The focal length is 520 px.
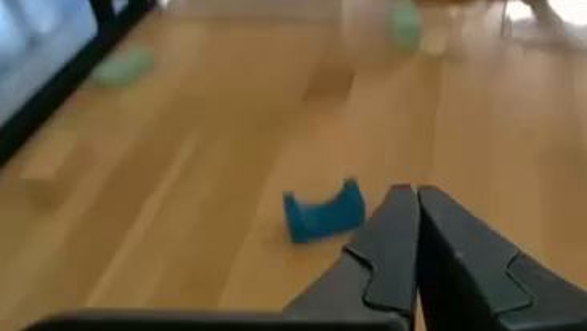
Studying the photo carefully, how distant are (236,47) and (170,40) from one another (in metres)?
0.08

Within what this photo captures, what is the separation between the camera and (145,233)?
0.44 meters

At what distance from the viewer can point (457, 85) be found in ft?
1.78

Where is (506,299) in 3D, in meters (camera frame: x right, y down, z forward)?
(0.025, 0.016, 0.060)

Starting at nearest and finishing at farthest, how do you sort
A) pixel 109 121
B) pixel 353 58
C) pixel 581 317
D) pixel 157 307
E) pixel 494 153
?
1. pixel 581 317
2. pixel 157 307
3. pixel 494 153
4. pixel 109 121
5. pixel 353 58

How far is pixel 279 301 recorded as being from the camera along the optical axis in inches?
15.23

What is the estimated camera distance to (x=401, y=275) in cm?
6.9

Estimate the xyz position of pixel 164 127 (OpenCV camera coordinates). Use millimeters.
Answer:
(-125, -38, 531)

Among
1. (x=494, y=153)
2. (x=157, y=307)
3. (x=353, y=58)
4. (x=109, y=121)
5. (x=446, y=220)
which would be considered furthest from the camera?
(x=353, y=58)

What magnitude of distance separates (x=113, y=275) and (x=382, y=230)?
0.37m

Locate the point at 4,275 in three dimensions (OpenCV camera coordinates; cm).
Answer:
(-21.4, 8.1, 42.7)

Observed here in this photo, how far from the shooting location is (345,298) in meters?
0.06

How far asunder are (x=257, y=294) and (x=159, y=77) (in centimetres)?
30.1

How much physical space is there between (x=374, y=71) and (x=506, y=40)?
176mm

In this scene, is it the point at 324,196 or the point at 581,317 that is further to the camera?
the point at 324,196

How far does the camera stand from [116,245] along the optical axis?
1.432ft

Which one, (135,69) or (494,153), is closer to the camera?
(494,153)

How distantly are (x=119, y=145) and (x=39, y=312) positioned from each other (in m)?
0.17

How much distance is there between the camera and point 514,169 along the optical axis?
0.45 meters

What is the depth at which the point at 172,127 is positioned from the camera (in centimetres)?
53.1

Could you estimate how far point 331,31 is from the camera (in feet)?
2.08

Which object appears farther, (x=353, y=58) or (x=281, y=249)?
(x=353, y=58)

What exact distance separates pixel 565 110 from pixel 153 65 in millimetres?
454
